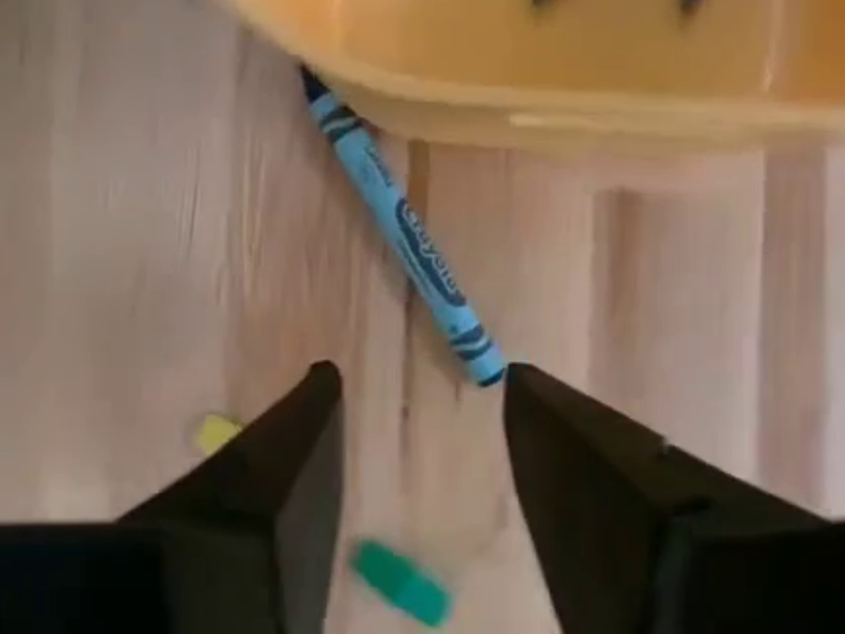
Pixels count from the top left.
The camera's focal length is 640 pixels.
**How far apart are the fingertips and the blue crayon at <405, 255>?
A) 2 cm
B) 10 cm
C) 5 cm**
C

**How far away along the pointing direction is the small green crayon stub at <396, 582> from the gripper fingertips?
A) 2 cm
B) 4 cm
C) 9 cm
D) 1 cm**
A

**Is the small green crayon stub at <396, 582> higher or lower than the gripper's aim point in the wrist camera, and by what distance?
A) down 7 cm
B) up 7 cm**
A

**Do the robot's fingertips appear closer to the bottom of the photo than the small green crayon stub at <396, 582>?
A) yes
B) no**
B

